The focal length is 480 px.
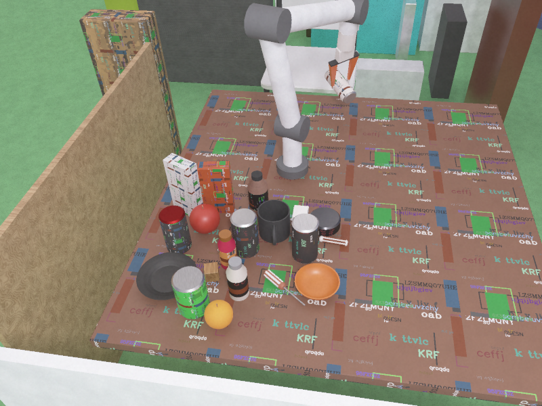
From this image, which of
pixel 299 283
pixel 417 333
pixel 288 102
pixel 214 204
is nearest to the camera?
pixel 417 333

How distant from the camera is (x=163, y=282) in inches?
47.04

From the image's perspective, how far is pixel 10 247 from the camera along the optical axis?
112.4 cm

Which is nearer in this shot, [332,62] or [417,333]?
[417,333]

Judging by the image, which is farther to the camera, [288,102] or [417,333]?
[288,102]

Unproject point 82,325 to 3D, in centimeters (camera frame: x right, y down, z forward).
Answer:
(-57.7, 37.6, 147.9)

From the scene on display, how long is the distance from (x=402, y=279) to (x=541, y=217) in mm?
1381

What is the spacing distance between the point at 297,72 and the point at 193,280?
1540 mm

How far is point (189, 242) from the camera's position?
4.137 ft

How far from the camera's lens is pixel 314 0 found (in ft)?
7.717

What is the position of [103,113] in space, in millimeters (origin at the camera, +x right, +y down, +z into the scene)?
(-518, -277, 1495)

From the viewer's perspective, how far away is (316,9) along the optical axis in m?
1.196

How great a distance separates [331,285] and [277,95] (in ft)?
1.638

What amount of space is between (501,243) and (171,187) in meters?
0.888

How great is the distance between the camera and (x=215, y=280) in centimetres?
119.4

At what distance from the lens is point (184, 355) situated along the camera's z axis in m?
1.065

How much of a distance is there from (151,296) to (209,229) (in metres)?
0.232

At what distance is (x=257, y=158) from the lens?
155.0 centimetres

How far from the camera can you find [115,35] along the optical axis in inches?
82.44

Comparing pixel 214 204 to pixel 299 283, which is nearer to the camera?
pixel 299 283

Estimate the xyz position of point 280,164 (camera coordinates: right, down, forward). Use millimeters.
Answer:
(30, -118, 1470)

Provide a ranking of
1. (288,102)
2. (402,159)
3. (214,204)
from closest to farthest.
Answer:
1. (288,102)
2. (214,204)
3. (402,159)

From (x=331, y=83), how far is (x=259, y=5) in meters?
0.621
